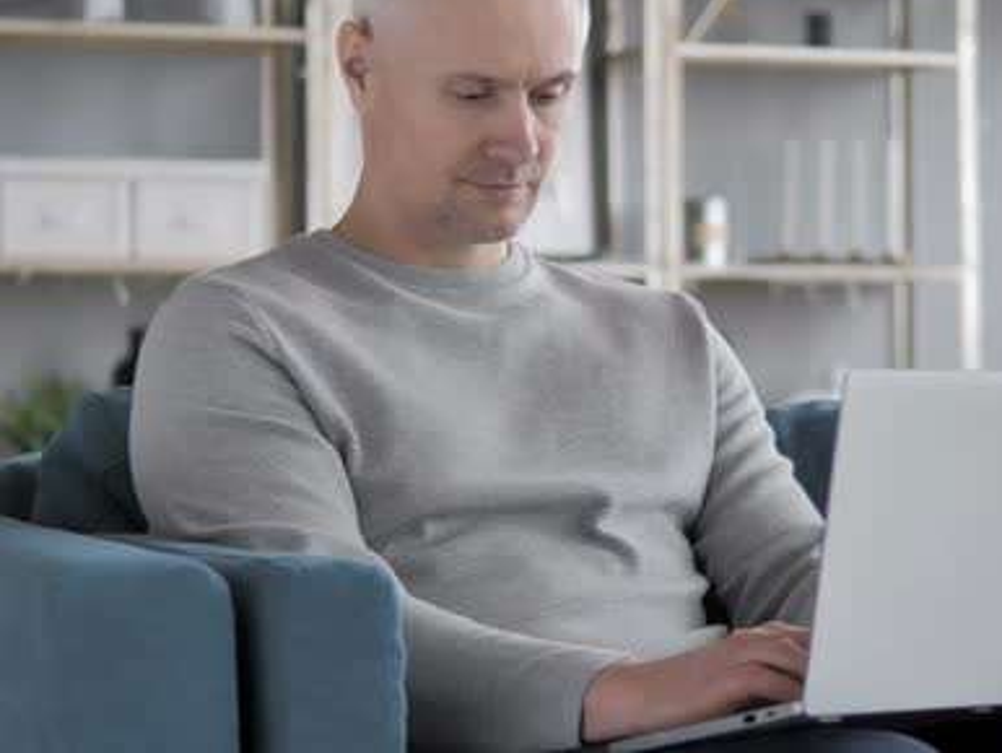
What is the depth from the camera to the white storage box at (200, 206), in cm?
444.9
